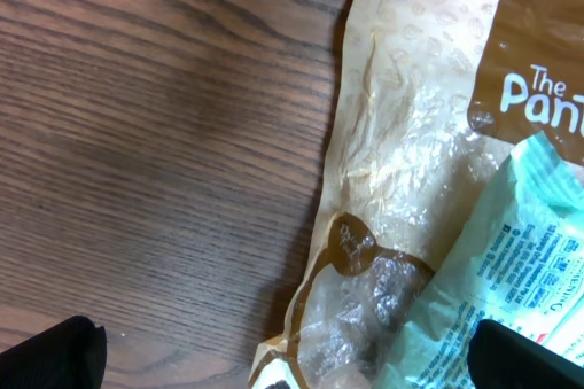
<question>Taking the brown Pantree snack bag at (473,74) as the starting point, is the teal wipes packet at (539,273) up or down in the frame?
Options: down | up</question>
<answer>down</answer>
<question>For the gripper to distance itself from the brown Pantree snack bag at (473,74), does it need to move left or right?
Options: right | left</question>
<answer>left</answer>
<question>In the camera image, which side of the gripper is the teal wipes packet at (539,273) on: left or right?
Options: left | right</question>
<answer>right</answer>
